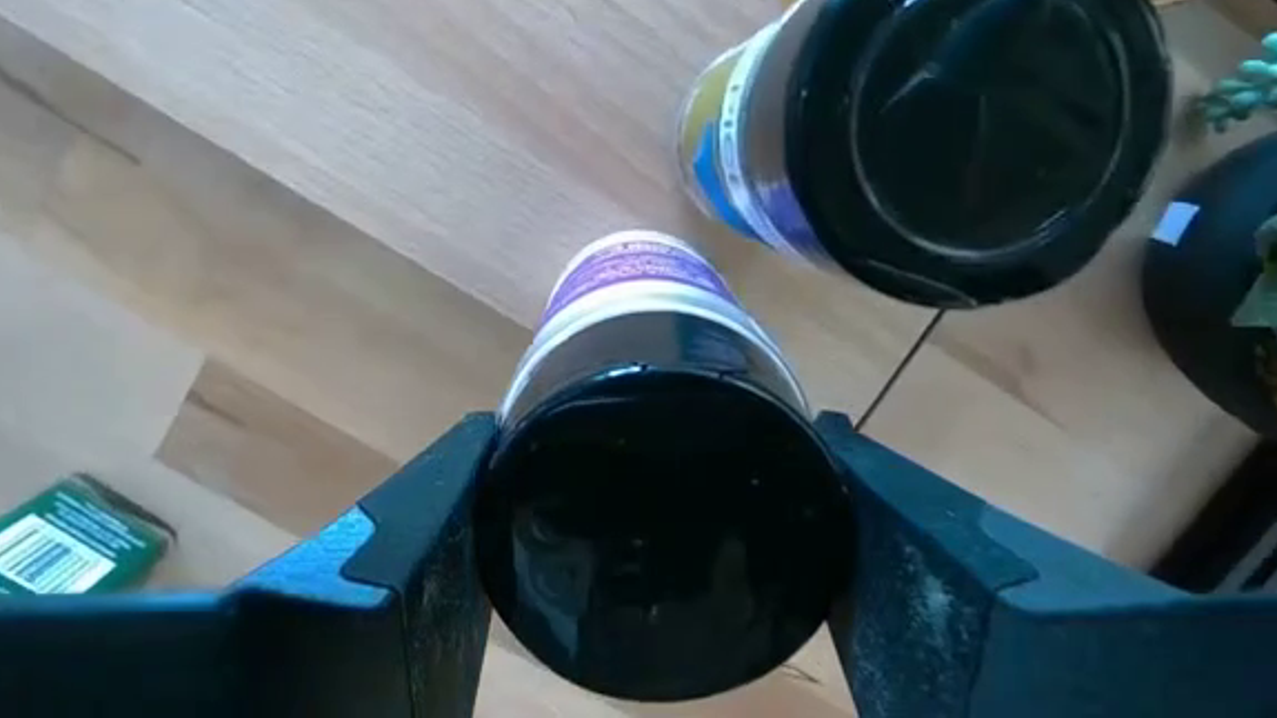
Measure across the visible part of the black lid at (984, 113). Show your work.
Actual span ≈ 4.1 cm
Opposite edges: (787, 113), (1167, 113)
Span in the image = 1167 − 787 = 380 px
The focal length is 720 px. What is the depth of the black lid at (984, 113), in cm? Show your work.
Distance from the camera = focal length × actual span / span in the image = 720 × 4.1 / 380 = 7.8 cm
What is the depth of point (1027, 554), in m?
0.06
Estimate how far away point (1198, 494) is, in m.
0.25
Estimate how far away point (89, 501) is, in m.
0.24
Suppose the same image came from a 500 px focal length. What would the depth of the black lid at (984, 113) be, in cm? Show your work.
Distance from the camera = focal length × actual span / span in the image = 500 × 4.1 / 380 = 5.4 cm
